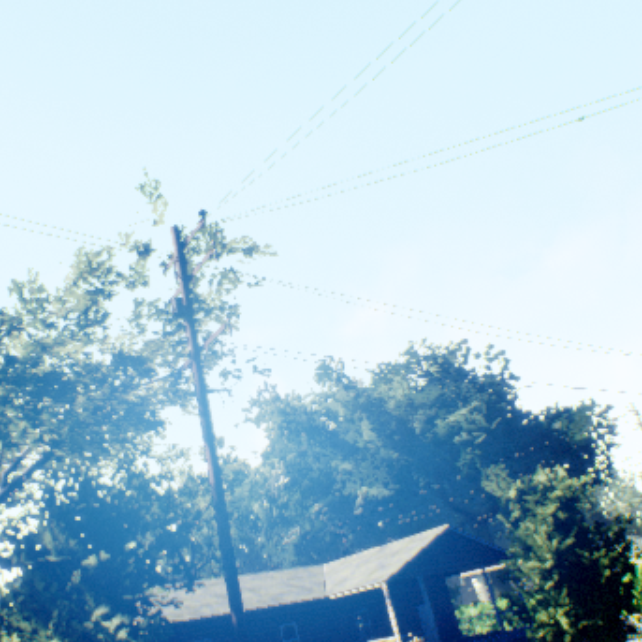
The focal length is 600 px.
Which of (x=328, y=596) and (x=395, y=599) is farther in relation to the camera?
(x=395, y=599)

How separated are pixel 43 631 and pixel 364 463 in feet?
243

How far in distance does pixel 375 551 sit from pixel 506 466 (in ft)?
141

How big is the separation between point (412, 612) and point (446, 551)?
586 cm

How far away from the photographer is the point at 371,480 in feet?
258

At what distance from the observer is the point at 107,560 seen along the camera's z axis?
8240 millimetres

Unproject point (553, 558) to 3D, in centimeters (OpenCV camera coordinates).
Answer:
(532, 562, 1432)

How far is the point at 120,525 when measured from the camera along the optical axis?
8770 mm

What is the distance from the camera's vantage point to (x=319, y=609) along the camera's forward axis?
30.9 meters

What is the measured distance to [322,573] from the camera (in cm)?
3560

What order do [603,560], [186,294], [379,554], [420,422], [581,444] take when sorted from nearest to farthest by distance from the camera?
[186,294] → [603,560] → [379,554] → [581,444] → [420,422]

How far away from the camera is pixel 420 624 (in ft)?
114

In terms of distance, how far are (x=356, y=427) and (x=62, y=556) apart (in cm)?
7321

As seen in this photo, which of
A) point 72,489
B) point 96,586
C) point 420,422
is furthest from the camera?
point 420,422

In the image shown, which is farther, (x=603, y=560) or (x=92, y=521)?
(x=603, y=560)

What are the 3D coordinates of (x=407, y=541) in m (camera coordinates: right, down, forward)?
(4.59, 12.31, 32.87)

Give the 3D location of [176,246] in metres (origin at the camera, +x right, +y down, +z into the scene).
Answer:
(-3.18, -1.56, 12.86)

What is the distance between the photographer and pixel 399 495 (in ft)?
262

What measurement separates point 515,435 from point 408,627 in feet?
166

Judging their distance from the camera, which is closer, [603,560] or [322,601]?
[603,560]

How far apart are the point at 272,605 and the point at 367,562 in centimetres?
691

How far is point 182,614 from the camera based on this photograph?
1003 inches

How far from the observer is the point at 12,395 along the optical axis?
12.7 metres
